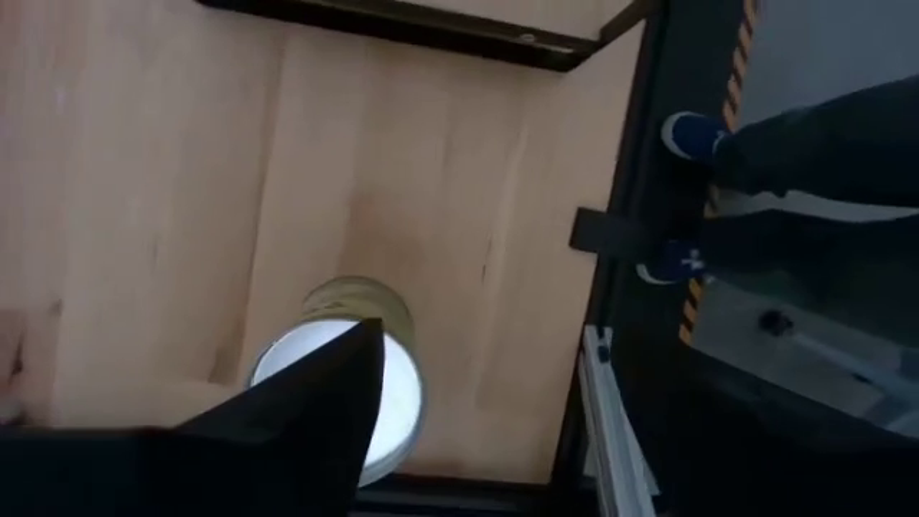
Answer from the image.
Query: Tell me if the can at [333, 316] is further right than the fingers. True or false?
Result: False
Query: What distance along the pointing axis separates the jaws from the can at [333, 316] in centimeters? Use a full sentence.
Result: The fingertips would draw level with the can at [333, 316] after a forward move of 6.1 cm.
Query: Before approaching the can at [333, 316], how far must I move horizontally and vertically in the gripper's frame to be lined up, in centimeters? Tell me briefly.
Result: Shift 5.9 cm to the left and 2.3 cm down.
